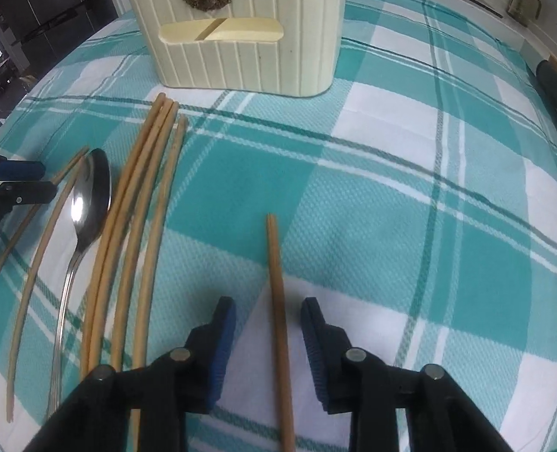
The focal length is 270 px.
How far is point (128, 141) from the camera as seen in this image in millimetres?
173

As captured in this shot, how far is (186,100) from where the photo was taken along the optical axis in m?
0.190

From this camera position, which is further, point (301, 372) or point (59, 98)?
point (59, 98)

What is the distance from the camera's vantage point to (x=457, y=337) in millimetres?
110

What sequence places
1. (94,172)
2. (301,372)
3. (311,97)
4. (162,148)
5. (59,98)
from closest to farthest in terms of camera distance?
1. (301,372)
2. (94,172)
3. (162,148)
4. (311,97)
5. (59,98)

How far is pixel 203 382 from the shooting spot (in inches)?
2.55

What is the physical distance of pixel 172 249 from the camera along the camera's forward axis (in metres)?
0.136

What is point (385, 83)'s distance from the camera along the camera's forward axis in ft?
0.640

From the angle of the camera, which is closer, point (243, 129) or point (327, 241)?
point (327, 241)

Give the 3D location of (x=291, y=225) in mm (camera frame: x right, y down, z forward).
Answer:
(7, 0, 140)

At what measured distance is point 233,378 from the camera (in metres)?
0.108

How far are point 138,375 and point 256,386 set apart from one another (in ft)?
0.199

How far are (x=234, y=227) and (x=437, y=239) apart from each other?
0.117 metres

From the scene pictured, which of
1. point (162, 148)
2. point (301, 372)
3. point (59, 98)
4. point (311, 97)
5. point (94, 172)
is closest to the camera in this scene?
point (301, 372)

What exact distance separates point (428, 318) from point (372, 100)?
162mm

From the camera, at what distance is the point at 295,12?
0.120 m

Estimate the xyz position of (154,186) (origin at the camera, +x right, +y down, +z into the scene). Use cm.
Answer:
(-7.8, -2.5, 15.3)

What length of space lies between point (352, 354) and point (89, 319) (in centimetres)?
13.4

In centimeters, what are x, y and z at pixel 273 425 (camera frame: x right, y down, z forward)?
(-0.1, 9.3, 9.7)

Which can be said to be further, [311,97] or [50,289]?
[311,97]

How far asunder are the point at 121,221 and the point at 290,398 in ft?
0.439

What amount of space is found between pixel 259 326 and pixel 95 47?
1.595 feet

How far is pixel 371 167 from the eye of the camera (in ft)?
0.510
